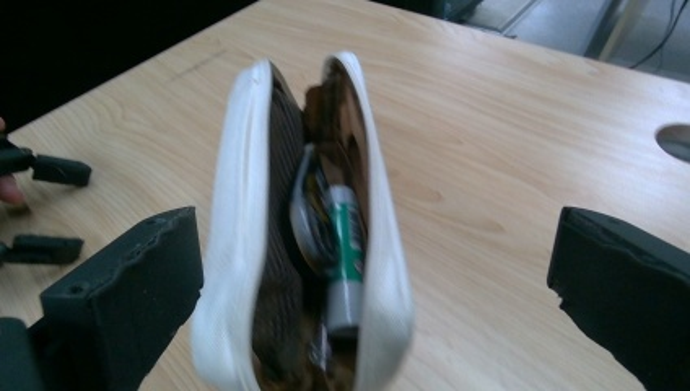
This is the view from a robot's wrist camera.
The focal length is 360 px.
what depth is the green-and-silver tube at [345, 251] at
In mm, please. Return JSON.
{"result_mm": 215}
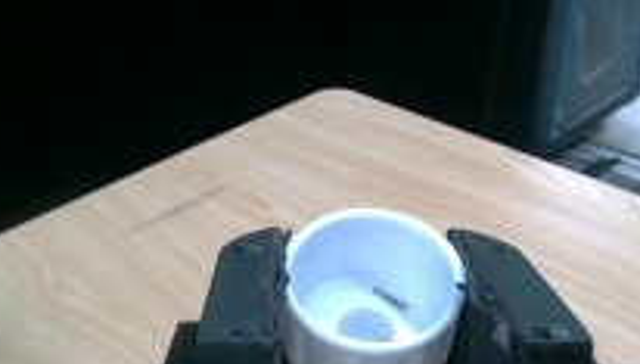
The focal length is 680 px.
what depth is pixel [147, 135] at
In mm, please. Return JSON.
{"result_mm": 1206}
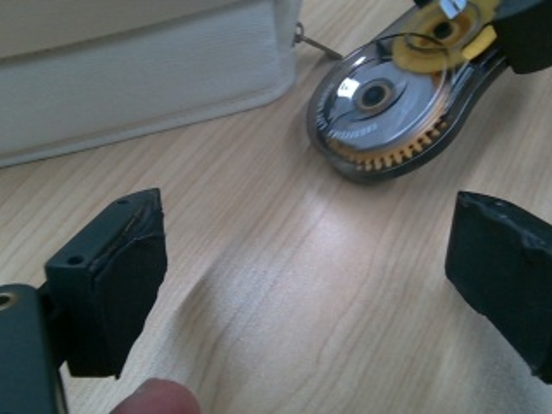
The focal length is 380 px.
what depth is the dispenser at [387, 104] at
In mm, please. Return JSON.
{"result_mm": 116}
